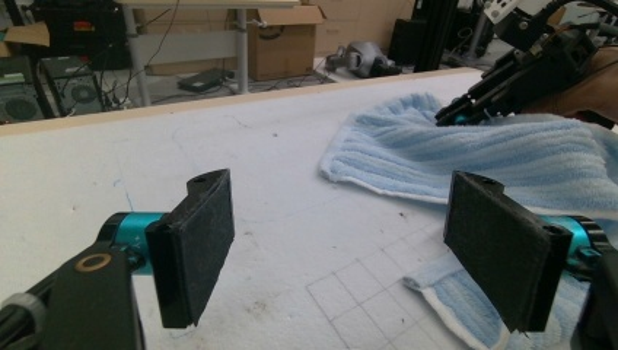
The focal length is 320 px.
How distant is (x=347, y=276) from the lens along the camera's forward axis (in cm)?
18.8

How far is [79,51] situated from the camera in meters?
2.063

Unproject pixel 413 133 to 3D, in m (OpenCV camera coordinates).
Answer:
(0.098, -0.039, 0.299)

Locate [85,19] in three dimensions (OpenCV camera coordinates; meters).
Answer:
(-1.429, -0.992, 2.002)

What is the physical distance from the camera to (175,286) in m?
0.069

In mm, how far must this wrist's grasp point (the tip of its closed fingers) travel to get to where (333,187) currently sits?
150

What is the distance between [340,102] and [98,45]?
91.52 inches

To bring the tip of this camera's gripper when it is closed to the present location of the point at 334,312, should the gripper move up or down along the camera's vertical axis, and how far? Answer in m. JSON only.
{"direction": "down", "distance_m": 0.066}

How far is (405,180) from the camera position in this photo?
28.2 centimetres

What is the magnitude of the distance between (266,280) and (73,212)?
142 millimetres

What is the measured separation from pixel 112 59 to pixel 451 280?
252.9 cm

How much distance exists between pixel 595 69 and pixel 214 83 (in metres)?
2.155

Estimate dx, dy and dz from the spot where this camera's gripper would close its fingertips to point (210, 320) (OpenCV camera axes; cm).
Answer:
(-5.9, 6.5, 4.5)

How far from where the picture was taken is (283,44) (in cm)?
230.8

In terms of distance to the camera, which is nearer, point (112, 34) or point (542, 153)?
point (542, 153)

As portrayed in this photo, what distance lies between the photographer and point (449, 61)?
310.2 centimetres

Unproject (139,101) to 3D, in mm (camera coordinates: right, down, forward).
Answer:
(-956, -415, 1770)

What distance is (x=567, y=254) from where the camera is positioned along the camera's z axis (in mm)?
69

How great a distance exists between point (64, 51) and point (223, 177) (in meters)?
2.612

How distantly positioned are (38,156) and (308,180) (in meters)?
0.225

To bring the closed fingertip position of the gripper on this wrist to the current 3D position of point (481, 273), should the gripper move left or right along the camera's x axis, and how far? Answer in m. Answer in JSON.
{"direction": "right", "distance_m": 0.038}

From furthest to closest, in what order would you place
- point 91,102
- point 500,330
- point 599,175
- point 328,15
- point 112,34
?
point 328,15
point 112,34
point 91,102
point 599,175
point 500,330

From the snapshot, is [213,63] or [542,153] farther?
[213,63]

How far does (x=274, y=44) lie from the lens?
2274 mm

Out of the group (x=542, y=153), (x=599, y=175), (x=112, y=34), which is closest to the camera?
(x=599, y=175)

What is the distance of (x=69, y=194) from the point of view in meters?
0.226

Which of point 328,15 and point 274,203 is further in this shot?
point 328,15
